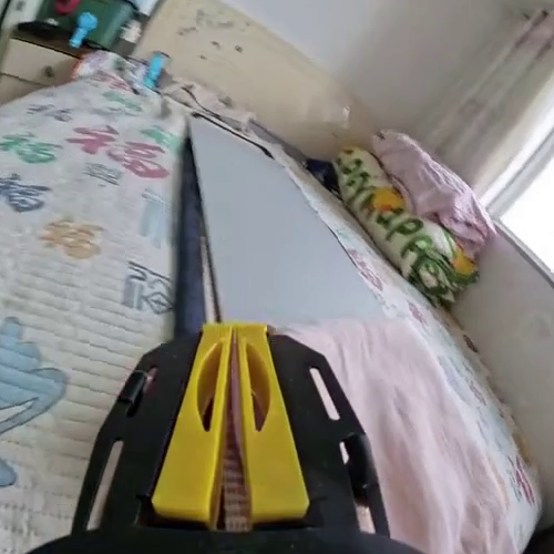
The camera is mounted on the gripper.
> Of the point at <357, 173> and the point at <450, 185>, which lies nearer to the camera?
The point at <450, 185>
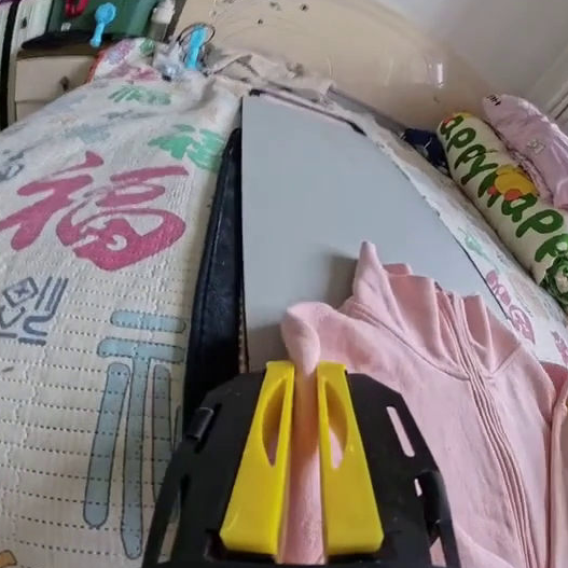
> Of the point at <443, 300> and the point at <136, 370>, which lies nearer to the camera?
The point at <136, 370>
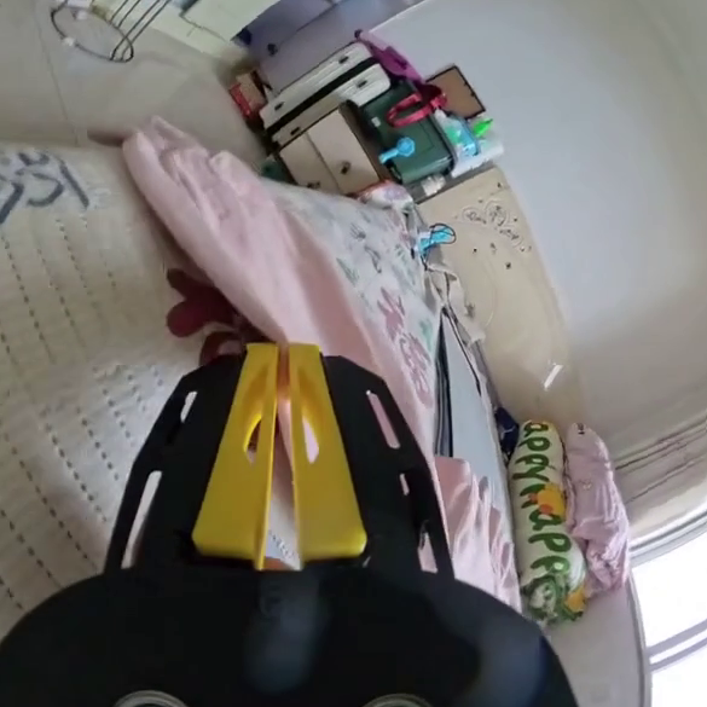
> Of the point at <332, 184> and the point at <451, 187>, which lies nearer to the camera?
The point at <332, 184>
